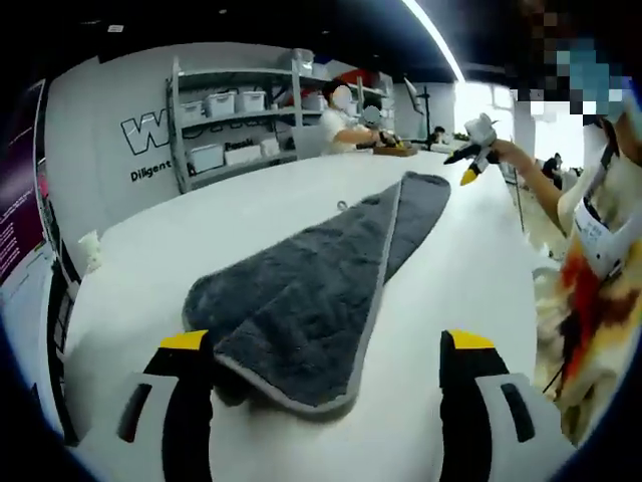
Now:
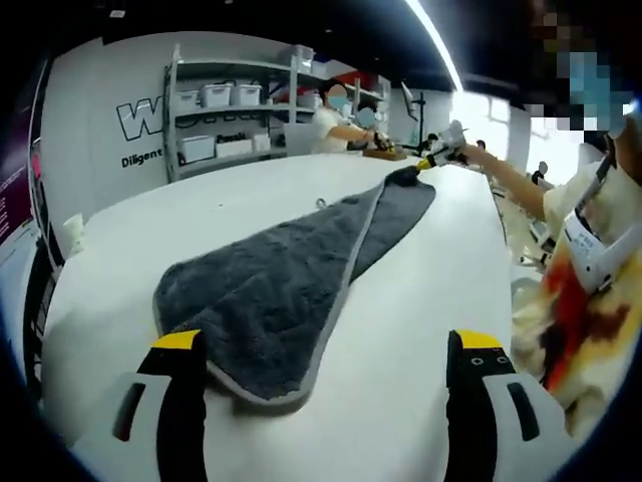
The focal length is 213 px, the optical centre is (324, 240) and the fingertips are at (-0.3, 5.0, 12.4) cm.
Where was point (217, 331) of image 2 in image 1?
[259, 343]
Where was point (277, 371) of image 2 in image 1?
[321, 378]
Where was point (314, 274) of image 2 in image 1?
[349, 279]
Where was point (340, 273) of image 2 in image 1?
[374, 276]
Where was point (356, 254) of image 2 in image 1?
[387, 256]
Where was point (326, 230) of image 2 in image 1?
[354, 233]
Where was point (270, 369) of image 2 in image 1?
[315, 376]
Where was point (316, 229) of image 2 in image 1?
[344, 233]
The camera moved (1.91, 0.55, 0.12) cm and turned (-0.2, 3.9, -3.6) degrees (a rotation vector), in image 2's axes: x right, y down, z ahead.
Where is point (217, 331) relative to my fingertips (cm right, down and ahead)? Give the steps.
In image 1: (259, 343)
Lens distortion: too large to triangulate
Depth by eye ≈ 14.0 cm
Right of the camera ≈ -8.4 cm
Down from the camera ≈ 7.1 cm
Offset = (right, down, depth) − fingertips = (-8.4, 7.1, 14.0) − (-0.3, 5.0, 12.4) = (-8.1, 2.1, 1.6) cm
Between the fingers? no
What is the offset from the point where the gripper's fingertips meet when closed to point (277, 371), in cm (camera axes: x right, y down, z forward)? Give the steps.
In image 1: (321, 378)
Lens distortion: too large to triangulate
Depth by eye ≈ 13.6 cm
Right of the camera ≈ -3.6 cm
Down from the camera ≈ 9.9 cm
Offset = (right, down, depth) − fingertips = (-3.6, 9.9, 13.6) − (-0.3, 5.0, 12.4) = (-3.3, 4.9, 1.2) cm
Between the fingers? no
